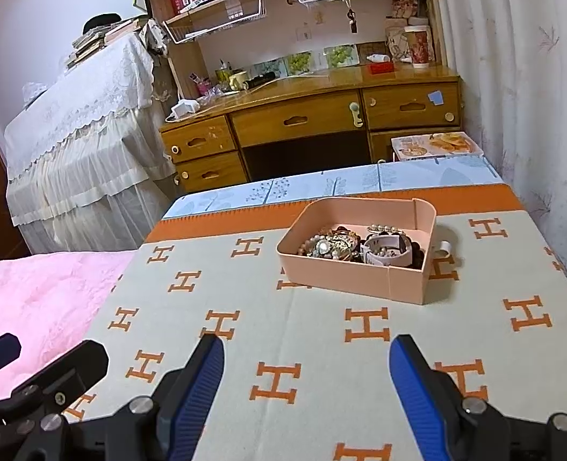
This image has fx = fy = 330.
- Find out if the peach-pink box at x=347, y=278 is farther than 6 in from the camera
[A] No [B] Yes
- B
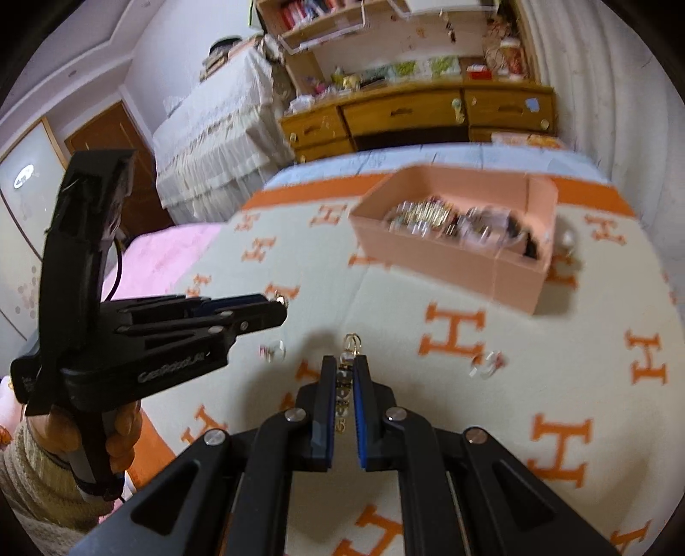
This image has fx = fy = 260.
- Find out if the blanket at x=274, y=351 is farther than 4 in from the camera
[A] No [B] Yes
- B
